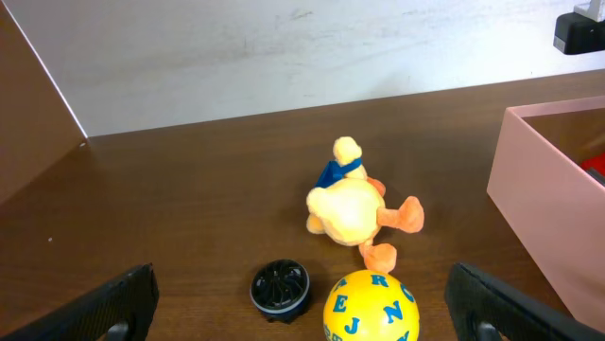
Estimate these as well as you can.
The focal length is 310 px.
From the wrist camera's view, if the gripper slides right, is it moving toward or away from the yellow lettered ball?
toward
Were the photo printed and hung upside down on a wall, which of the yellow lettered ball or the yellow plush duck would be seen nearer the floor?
the yellow plush duck
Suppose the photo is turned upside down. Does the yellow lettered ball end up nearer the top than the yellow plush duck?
yes
